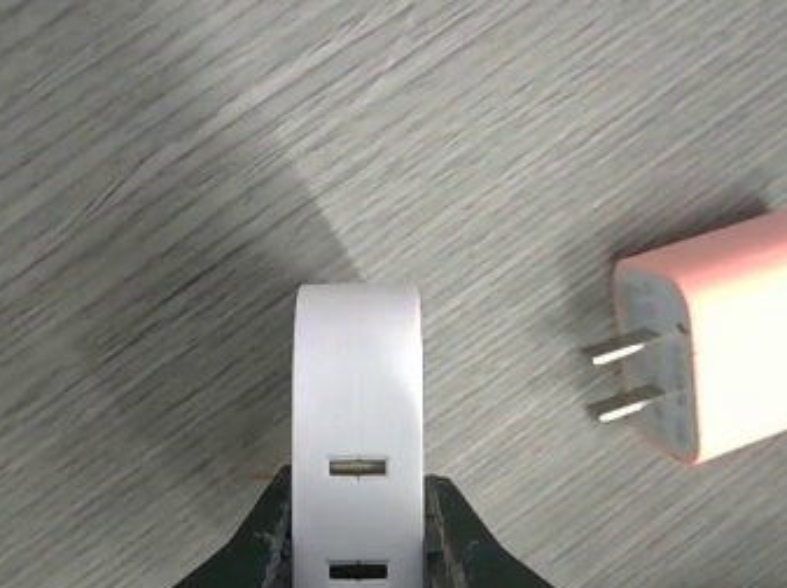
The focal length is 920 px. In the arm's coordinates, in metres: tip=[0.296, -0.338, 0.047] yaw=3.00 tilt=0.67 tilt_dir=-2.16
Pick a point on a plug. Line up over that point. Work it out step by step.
Plug: pixel (741, 344)
Spot straight below the gripper: (313, 427)
Gap right in the image ≈ 0.076 m
Gap up in the image ≈ 0.018 m
Image right, in the arm's axes = (cos(yaw), sin(yaw)) = (cos(3.00), sin(3.00)) = (-0.990, 0.141)
Image up, in the arm's axes = (-sin(yaw), cos(yaw)) = (-0.141, -0.990)
Move = gap right · image right + gap up · image up = 0.076 · (-0.990, 0.141) + 0.018 · (-0.141, -0.990) = (-0.078, -0.007) m
Target = tip + move = (0.296, -0.338) + (-0.078, -0.007) = (0.218, -0.345) m
Length of the move = √((-0.078)² + (-0.007)²) = 0.078 m
Lined up before moving (within 0.02 m)? 0.078 ≥ 0.02, so no
